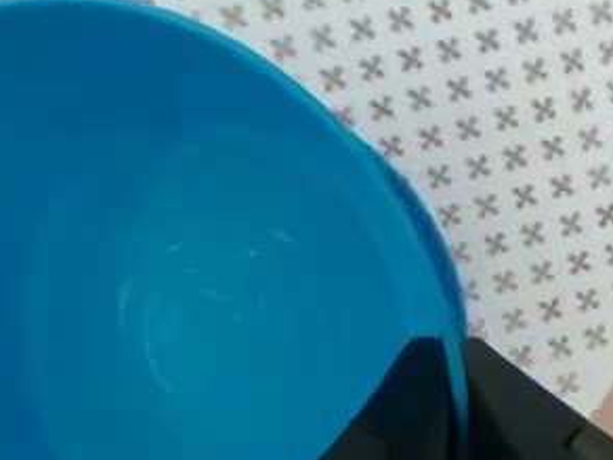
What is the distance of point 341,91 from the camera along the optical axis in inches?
7.61

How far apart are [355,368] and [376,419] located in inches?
2.87

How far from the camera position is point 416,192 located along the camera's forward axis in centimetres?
19.3

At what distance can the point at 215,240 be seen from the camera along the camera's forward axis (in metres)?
0.155

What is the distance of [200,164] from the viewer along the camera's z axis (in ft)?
0.493

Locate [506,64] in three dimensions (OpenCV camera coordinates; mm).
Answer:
(58, -47, 191)

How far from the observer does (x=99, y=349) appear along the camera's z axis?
0.161m

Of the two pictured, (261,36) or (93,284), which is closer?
(93,284)

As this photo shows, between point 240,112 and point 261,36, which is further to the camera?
point 261,36

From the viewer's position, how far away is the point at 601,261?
191 millimetres

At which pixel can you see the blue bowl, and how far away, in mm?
[112,293], 161 mm

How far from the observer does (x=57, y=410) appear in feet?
0.520

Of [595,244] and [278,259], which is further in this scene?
[595,244]

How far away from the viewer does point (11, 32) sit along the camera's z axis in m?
0.115

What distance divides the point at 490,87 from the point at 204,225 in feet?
0.302

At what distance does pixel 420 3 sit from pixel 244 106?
8.2 centimetres

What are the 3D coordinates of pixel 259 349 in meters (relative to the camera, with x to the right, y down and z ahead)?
(-0.010, 0.027, 0.156)
